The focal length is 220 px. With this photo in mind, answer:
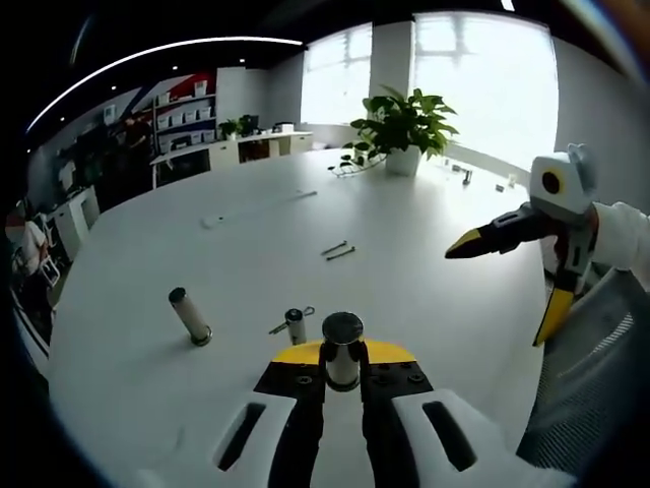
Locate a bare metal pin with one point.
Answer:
(344, 349)

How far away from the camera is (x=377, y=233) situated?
0.382 meters

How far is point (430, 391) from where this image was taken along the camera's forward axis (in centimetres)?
6.0

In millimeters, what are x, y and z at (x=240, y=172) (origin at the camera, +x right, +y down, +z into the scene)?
(-385, -298, 745)

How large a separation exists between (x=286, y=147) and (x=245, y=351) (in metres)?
3.342

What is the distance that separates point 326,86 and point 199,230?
3.869 metres

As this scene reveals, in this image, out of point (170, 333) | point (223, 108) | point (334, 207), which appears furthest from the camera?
point (223, 108)

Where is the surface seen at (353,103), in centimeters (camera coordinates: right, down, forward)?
(23.8, -225.8, 280.6)

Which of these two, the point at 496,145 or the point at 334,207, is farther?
the point at 496,145

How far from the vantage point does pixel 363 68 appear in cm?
240.7

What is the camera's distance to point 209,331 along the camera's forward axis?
7.37 inches

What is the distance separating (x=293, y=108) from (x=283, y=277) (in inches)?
183.86

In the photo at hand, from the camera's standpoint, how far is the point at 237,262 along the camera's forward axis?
0.292 meters

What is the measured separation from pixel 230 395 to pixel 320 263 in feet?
0.682

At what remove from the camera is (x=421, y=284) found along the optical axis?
274mm

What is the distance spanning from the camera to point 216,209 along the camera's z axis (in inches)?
17.54

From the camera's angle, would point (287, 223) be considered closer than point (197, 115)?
Yes

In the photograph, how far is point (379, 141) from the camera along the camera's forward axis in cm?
69.3
